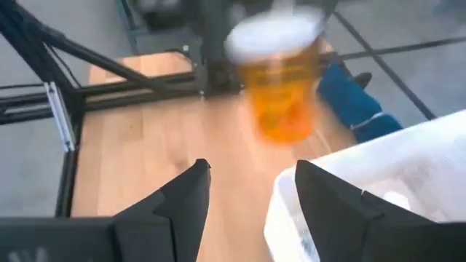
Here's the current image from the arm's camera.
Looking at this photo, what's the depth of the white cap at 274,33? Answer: roughly 115 mm
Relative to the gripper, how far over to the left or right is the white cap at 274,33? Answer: 10 mm right
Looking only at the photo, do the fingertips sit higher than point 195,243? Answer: yes
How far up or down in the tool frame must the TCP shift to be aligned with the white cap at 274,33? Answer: 60 mm up
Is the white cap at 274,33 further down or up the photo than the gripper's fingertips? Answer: up
